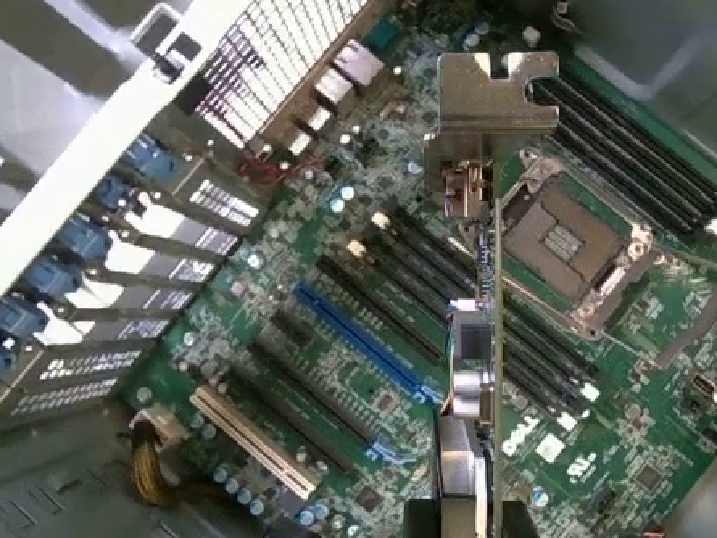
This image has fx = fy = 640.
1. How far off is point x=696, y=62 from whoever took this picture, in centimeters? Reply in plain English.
As far as I can tell, point x=696, y=62 is 28.8 cm from the camera.
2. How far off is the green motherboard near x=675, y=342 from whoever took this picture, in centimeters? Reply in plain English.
As far as I can tell, the green motherboard near x=675, y=342 is 33.8 cm from the camera.
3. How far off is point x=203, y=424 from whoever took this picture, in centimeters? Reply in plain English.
As far as I can tell, point x=203, y=424 is 36.6 cm from the camera.
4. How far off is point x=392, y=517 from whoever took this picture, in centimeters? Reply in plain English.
As far as I can tell, point x=392, y=517 is 35.4 cm from the camera.
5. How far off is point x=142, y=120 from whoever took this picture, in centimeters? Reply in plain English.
As far as I can tell, point x=142, y=120 is 22.9 cm from the camera.
